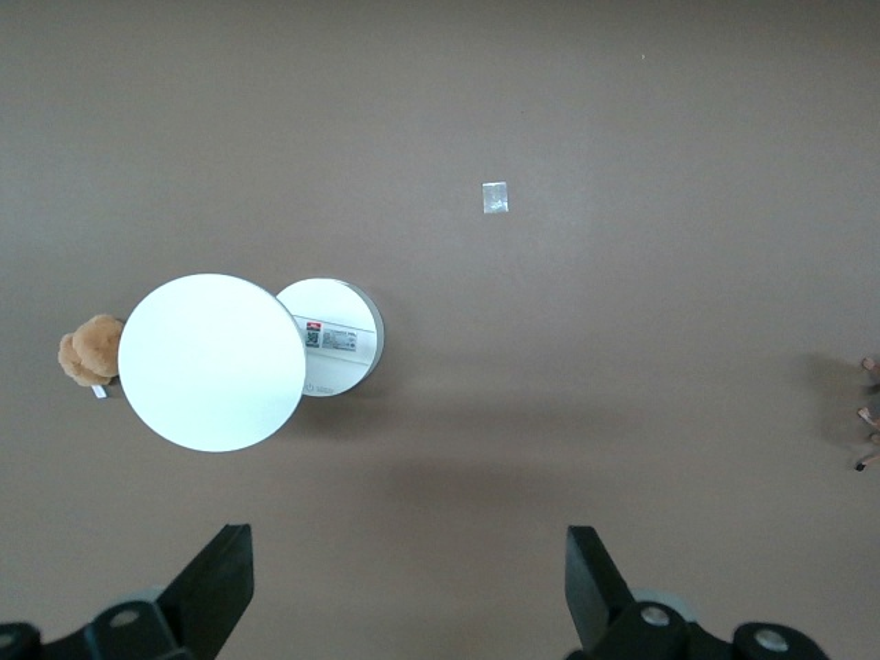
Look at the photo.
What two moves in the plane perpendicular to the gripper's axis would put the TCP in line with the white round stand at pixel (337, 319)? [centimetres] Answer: 9.5 centimetres left, 4.6 centimetres up.
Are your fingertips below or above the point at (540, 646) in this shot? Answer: Above.
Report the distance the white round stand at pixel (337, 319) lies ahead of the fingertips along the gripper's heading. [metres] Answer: Roughly 0.366 metres.
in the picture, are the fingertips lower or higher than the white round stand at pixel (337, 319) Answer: Lower.
